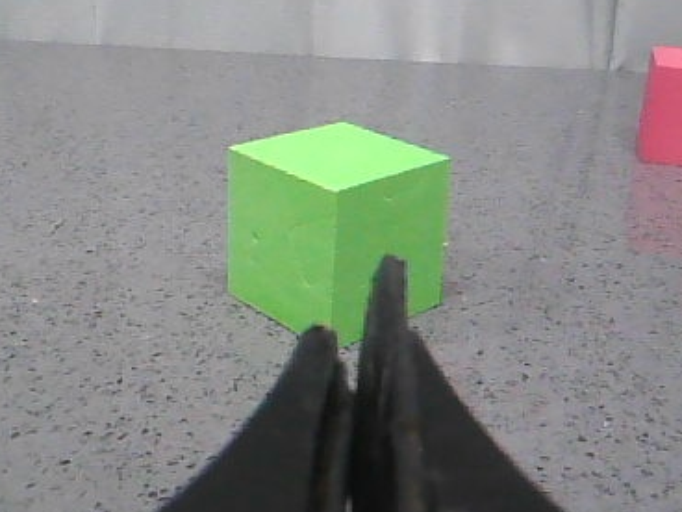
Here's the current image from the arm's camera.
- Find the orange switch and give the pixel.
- I can't see the orange switch here.
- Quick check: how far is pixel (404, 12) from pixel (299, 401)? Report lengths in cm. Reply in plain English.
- ~70.3cm
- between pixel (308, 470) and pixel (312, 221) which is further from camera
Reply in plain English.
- Pixel (312, 221) is more distant.
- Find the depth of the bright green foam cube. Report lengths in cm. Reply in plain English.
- 30.7cm or so.
